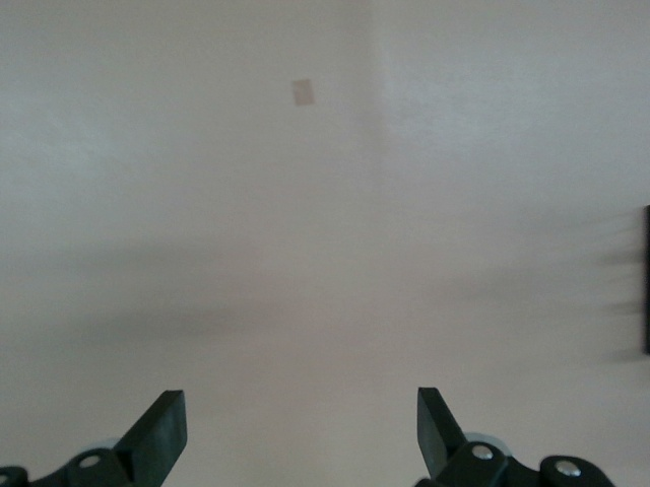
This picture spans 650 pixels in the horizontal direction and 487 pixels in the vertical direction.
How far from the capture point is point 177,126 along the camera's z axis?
18.68 inches

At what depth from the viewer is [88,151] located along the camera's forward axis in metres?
0.472

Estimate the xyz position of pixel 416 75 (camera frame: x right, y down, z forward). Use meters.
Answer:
(0.110, -0.214, 0.485)

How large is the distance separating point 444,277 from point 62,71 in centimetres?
53.4

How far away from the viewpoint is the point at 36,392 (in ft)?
1.703

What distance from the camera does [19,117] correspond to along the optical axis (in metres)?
0.459

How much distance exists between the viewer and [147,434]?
11.9 centimetres

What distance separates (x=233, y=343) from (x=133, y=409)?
0.167 m

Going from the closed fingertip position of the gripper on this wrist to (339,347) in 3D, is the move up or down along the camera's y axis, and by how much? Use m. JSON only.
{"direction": "down", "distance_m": 0.075}

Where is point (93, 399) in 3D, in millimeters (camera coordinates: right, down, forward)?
(-316, 205, 527)

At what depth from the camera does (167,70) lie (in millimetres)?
462

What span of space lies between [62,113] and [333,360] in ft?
1.504

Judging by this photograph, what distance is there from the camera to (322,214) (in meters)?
0.506

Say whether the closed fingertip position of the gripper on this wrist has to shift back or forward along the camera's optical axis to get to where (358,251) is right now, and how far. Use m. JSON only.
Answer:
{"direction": "forward", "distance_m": 0.354}

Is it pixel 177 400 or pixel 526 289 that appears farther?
pixel 526 289

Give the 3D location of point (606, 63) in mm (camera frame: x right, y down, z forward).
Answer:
(356, -236, 499)

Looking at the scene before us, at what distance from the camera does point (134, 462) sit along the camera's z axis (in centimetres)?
11.3

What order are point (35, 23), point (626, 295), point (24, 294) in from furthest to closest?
point (626, 295)
point (24, 294)
point (35, 23)

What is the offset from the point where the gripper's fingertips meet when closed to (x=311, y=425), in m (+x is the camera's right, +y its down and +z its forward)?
(-0.014, 0.191, 0.394)

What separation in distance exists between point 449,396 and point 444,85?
1.396 feet

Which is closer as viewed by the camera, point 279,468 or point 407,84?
point 407,84

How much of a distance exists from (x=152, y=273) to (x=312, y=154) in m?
0.254

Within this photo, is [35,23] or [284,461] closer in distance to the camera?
[35,23]

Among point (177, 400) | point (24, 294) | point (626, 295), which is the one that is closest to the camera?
point (177, 400)

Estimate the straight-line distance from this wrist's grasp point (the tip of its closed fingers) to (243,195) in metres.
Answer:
0.368

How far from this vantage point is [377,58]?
0.478 m

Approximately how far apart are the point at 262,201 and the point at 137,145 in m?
0.164
